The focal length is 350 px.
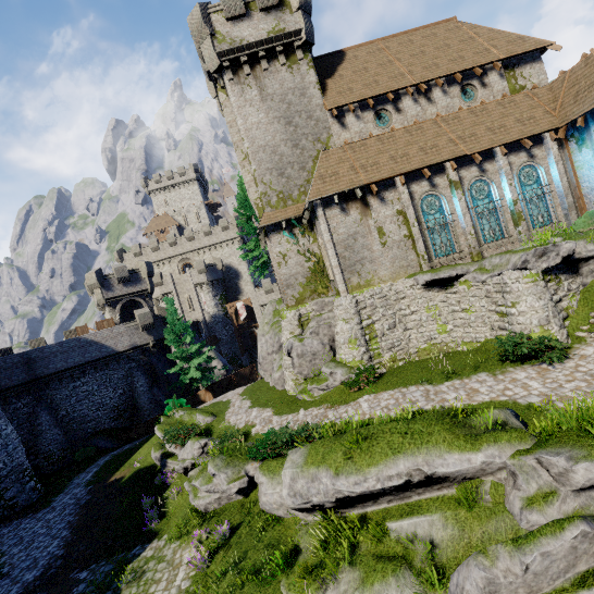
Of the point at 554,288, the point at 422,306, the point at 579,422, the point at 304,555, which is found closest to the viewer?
the point at 579,422

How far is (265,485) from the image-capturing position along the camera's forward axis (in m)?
13.0

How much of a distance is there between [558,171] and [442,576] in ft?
71.5

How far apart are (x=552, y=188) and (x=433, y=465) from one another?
19.8m

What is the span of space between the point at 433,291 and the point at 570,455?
12614mm

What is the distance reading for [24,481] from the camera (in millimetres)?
24031

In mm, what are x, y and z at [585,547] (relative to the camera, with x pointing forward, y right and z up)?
(5916, 4754, -4135)

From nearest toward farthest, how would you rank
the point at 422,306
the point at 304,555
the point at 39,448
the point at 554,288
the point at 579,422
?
the point at 579,422 < the point at 304,555 < the point at 554,288 < the point at 422,306 < the point at 39,448

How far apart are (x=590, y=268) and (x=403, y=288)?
26.9ft

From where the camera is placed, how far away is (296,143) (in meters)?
22.9

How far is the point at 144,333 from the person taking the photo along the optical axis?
3534 centimetres

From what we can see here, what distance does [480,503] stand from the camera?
27.1 feet

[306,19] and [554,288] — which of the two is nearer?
[554,288]

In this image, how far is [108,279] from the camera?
37.9m

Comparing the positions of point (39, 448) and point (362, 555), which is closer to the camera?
point (362, 555)

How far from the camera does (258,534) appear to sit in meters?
12.3

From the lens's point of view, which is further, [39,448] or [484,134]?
[39,448]

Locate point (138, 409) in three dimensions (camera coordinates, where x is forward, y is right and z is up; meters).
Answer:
(33.99, -15.73, -11.16)

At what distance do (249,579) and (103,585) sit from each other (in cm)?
657

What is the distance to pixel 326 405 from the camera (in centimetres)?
1725

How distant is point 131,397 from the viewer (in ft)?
112

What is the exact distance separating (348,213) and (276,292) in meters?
32.9

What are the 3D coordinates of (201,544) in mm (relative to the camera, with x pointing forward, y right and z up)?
(13053, -3616, -9363)
